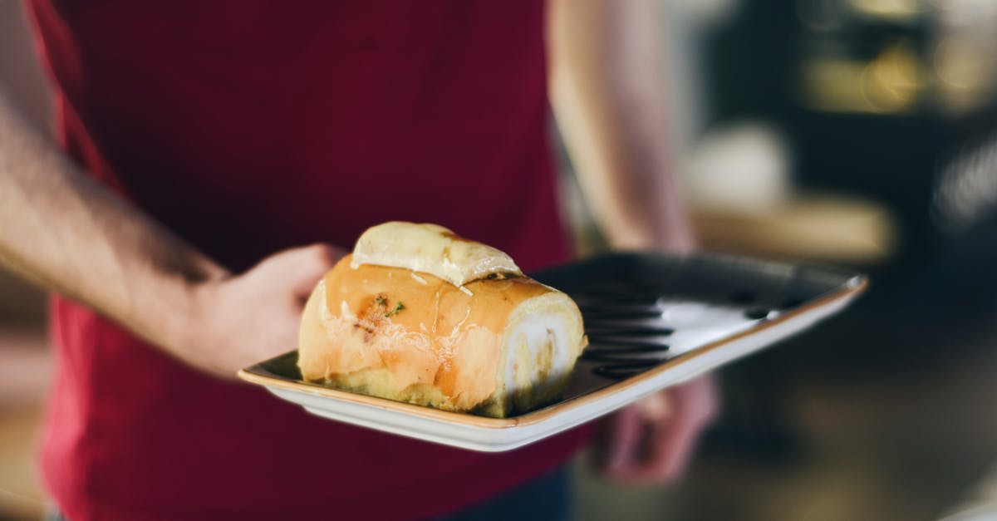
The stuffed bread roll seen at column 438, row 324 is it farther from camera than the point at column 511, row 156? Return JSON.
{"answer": false}
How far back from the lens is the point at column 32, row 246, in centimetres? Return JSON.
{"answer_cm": 71.0}
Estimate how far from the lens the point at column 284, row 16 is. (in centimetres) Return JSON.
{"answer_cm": 76.4}
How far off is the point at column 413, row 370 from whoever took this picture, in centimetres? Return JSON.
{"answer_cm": 61.8}
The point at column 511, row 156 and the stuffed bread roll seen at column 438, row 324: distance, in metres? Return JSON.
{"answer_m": 0.274}
